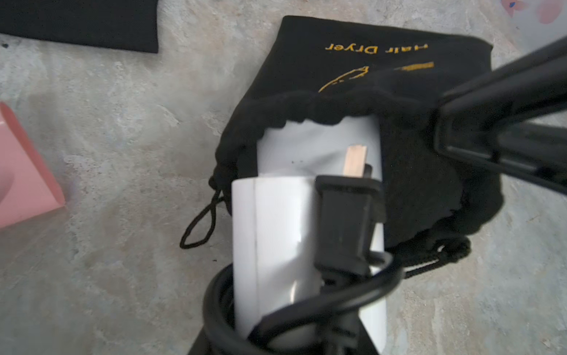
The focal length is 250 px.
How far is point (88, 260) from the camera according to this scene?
172mm

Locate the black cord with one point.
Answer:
(299, 315)

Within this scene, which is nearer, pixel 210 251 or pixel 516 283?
pixel 210 251

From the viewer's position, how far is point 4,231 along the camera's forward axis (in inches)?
6.46

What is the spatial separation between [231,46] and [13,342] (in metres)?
0.272

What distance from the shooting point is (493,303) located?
257 millimetres

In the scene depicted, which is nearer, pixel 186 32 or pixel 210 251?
pixel 210 251

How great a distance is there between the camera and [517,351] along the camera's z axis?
249 millimetres

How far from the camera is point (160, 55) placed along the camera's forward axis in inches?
9.11

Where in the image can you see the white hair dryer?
(277, 239)

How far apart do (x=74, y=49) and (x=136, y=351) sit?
0.773 ft

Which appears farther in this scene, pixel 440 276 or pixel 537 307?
pixel 537 307

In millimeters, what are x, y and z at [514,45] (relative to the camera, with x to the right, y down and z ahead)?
(385, -206, 410)

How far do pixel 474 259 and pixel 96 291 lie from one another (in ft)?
1.138

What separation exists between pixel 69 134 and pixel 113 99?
0.041 metres

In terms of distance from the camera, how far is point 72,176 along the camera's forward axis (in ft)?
0.604

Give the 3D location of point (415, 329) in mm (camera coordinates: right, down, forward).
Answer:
(119, 129, 226)

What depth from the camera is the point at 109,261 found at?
0.176 m

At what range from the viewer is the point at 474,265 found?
0.264 meters
